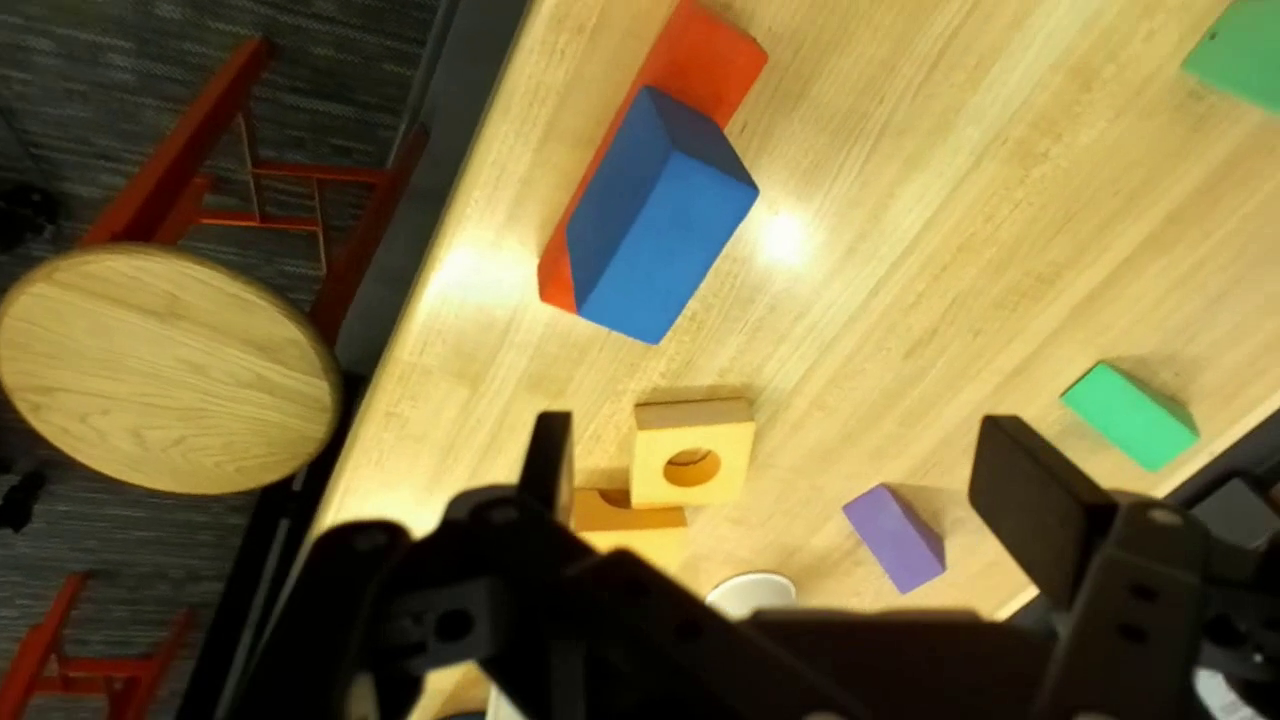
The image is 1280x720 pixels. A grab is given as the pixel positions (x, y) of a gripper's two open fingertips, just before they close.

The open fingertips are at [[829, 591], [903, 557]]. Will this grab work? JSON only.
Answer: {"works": false, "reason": "finger_hits_object"}

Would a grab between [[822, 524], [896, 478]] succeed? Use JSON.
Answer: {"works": false, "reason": "misses"}

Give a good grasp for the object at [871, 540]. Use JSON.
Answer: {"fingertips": [[867, 561], [936, 523]]}

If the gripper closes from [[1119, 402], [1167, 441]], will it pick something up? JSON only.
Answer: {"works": false, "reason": "slips"}

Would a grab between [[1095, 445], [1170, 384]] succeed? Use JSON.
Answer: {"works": true}

